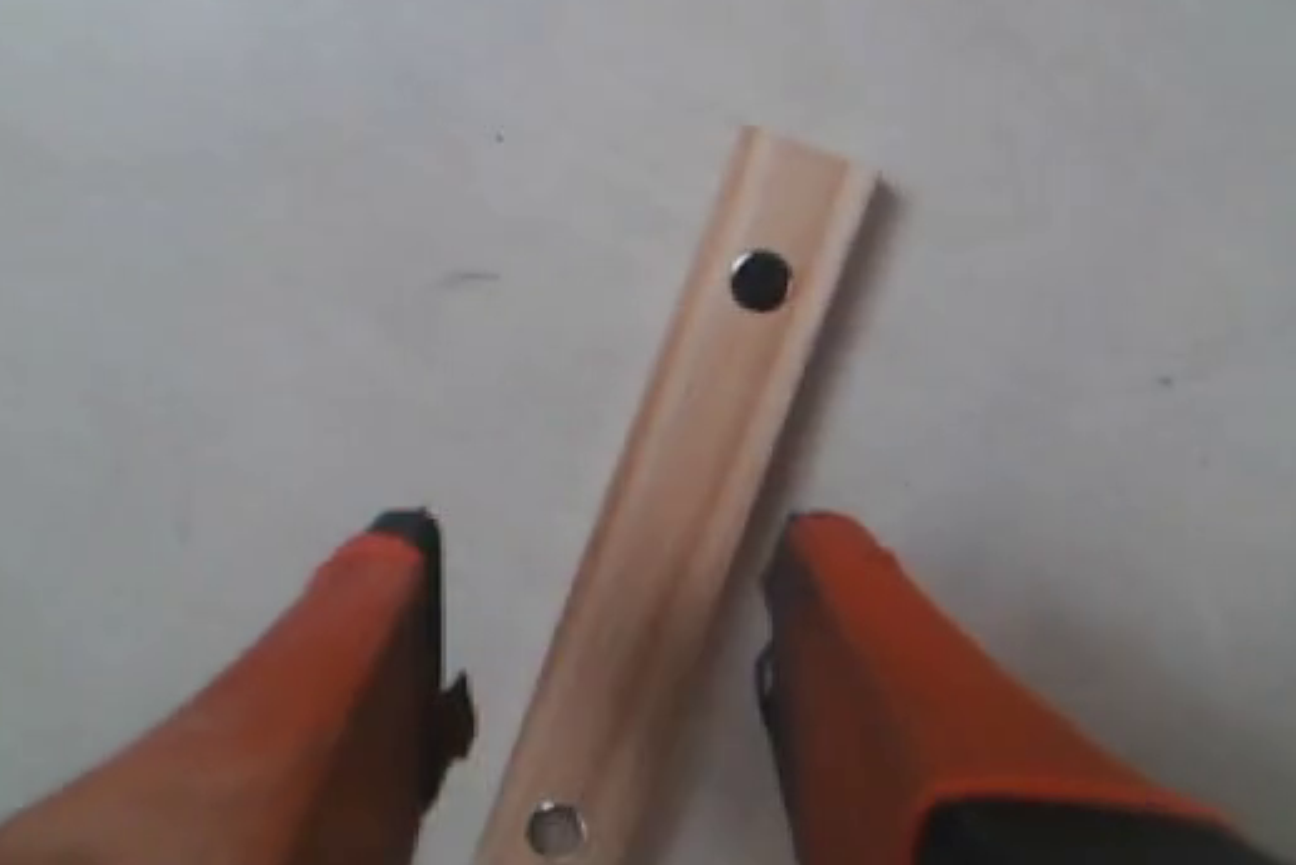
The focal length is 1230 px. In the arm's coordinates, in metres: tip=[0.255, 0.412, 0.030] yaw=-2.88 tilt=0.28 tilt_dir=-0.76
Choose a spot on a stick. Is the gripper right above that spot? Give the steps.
Stick: at (705, 452)
Where the gripper would land: (647, 513)
Gap right in the image ≈ 0.007 m
Gap up in the image ≈ 0.007 m
Image right, in the arm's axes = (cos(yaw), sin(yaw)) = (cos(-2.88), sin(-2.88)) = (-0.966, -0.259)
Image up, in the arm's axes = (-sin(yaw), cos(yaw)) = (0.259, -0.966)
Move = gap right * image right + gap up * image up = 0.007 * (-0.966, -0.259) + 0.007 * (0.259, -0.966) = (-0.005, -0.009) m
Goal = tip + move = (0.255, 0.412) + (-0.005, -0.009) = (0.250, 0.403) m
Length of the move = sqrt((-0.005)^2 + (-0.009)^2) = 0.010 m
Lined up (within 0.02 m)? 0.010 < 0.02, so yes
